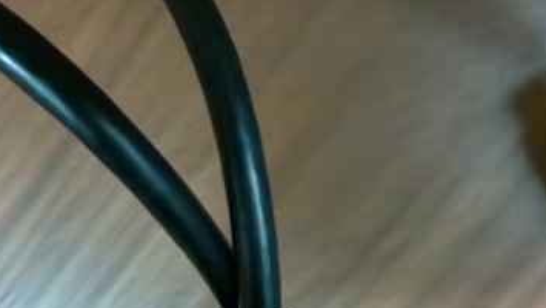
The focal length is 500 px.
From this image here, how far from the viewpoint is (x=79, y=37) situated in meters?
0.12

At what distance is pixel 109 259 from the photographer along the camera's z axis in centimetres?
12.2

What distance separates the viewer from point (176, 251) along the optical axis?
122mm

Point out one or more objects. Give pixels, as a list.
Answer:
- cables [248,182]

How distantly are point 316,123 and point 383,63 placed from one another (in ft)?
0.07

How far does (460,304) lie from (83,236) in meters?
0.09

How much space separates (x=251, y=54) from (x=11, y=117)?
60mm

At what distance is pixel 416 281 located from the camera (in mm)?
123

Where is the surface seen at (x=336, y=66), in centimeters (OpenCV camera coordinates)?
(1.5, -2.0, 11.7)

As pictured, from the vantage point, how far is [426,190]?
0.394 ft

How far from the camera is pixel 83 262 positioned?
0.12 meters

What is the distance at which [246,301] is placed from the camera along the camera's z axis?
7.1 cm

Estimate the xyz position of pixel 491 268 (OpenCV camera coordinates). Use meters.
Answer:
(0.053, 0.028, 0.123)

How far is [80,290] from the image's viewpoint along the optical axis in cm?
12.3

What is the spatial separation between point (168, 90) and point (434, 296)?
8.1cm
